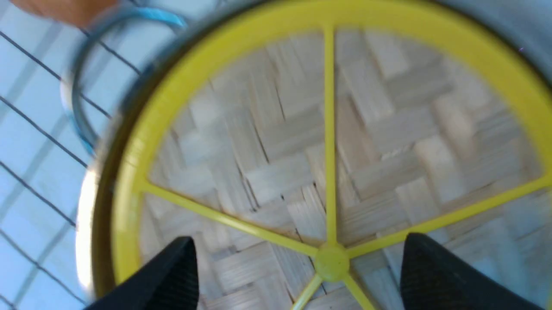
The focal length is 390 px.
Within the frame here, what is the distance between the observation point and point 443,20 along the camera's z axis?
0.177 metres

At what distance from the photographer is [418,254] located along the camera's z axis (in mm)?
103

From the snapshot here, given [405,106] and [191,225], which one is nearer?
[405,106]

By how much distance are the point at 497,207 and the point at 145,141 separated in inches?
6.83

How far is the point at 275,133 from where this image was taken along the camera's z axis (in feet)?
0.603

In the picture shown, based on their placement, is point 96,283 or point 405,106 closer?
point 405,106

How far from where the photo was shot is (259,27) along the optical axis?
7.64 inches

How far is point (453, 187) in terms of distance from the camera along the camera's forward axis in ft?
0.563

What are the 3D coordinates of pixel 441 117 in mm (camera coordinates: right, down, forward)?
(69, -20, 173)

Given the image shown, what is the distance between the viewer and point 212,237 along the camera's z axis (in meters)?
0.196

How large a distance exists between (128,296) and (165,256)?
19 mm

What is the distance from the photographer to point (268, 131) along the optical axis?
0.608ft

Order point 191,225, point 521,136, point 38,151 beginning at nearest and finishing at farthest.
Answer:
point 521,136
point 191,225
point 38,151

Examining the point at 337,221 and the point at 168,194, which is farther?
the point at 168,194

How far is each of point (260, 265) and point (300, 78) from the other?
0.299 feet

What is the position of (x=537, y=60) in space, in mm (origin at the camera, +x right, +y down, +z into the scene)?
(118, -48, 183)

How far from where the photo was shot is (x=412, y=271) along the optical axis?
10.8 cm

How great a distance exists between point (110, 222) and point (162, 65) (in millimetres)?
90

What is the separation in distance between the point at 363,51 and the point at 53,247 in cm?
21.9

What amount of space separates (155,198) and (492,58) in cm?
17.4

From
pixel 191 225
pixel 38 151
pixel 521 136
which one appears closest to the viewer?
pixel 521 136

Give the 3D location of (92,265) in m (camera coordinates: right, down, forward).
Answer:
(-0.104, 0.056, 0.213)

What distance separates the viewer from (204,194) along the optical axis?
19.8 cm
